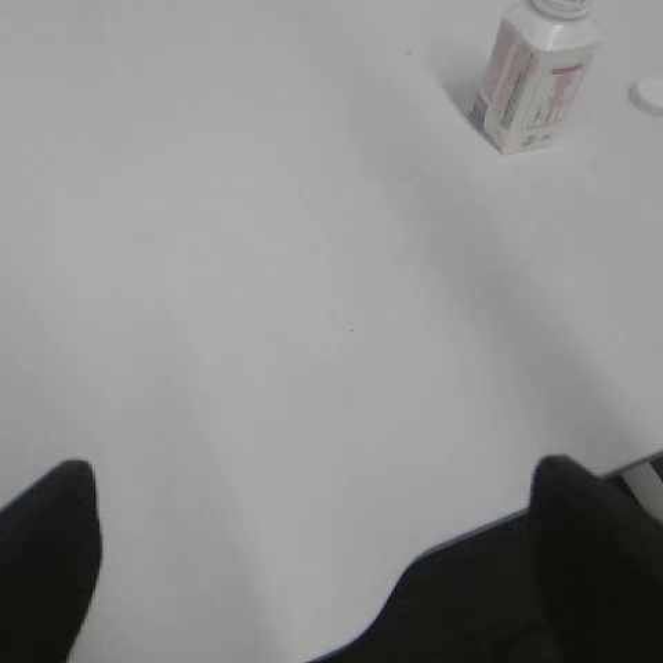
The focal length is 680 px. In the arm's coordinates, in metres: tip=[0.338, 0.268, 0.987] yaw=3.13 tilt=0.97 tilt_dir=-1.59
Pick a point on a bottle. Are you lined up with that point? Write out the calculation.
Bottle: pixel (549, 40)
Going straight down, the gripper lands: below the picture
Error right in the picture ≈ 0.166 m
Error up in the picture ≈ 0.377 m
Picture right, in the arm's axes = (cos(yaw), sin(yaw)) = (cos(3.13), sin(3.13)) = (-1.000, 0.012)
Picture up, in the arm's axes = (-sin(yaw), cos(yaw)) = (-0.012, -1.000)
Move = error right × picture right + error up × picture up = 0.166 × (-1.000, 0.012) + 0.377 × (-0.012, -1.000) = (-0.171, -0.375) m
Goal = tip + move = (0.338, 0.268) + (-0.171, -0.375) = (0.167, -0.107) m
Distance to move = √((-0.171)² + (-0.375)²) = 0.412 m
Lined up (within 0.02 m)? 0.412 ≥ 0.02, so no
